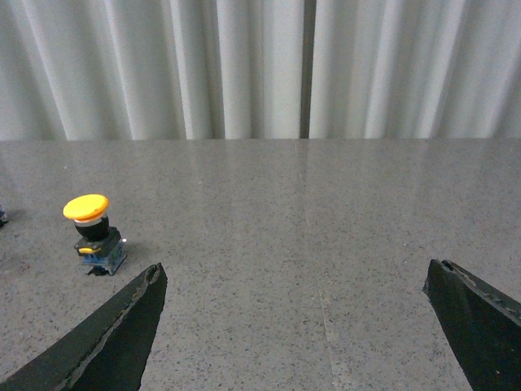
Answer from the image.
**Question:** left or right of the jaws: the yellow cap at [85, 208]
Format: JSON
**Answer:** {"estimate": "left"}

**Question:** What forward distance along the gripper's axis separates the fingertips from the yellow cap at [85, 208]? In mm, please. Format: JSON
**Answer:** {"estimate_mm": 184}

